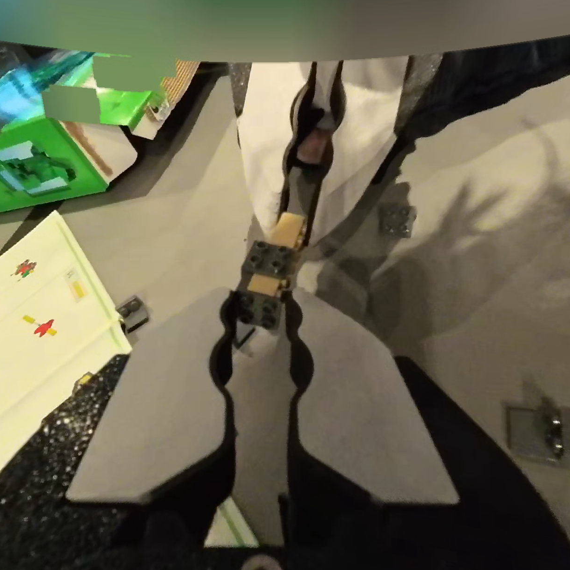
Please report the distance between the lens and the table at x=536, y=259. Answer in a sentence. Along the camera's viewing axis, the table at x=536, y=259 is 17.9cm out.
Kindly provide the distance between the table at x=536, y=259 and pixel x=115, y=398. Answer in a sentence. The actual distance between the table at x=536, y=259 and pixel x=115, y=398 is close to 18.3cm.
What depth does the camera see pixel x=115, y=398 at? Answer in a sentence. The distance from the camera to pixel x=115, y=398 is 7.7cm.
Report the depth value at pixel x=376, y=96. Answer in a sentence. Pixel x=376, y=96 sits 16.5cm from the camera.
